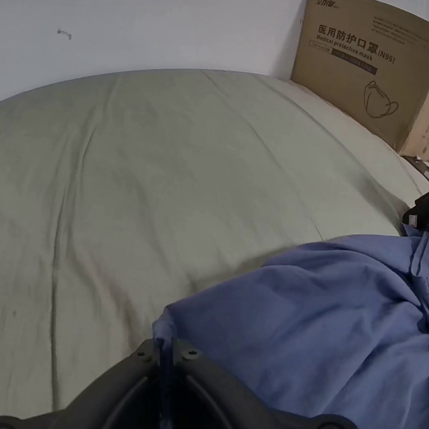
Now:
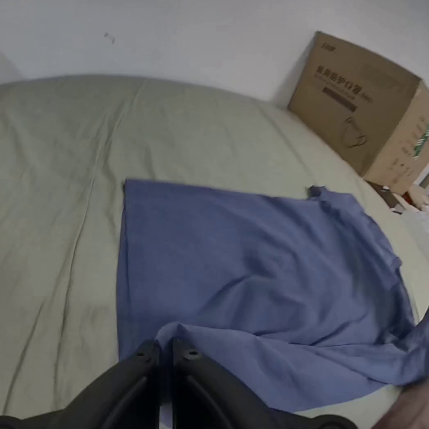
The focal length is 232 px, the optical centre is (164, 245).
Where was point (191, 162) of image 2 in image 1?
[221, 198]
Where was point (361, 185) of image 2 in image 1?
[404, 164]
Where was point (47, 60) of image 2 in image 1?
out of view
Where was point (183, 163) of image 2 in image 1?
[210, 202]
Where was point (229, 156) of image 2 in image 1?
[271, 169]
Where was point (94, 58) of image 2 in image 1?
[51, 63]
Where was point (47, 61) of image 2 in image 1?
out of view
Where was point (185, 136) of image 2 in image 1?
[196, 147]
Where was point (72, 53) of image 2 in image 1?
[24, 65]
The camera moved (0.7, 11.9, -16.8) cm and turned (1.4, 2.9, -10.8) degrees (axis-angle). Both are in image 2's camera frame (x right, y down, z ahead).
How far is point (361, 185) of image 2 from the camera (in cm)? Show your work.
In image 1: (404, 164)
Lens distortion: too large to triangulate
Estimated depth ≈ 60.3 cm
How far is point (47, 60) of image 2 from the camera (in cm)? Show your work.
In image 1: out of view, so can't triangulate
Estimated depth ≈ 65.0 cm
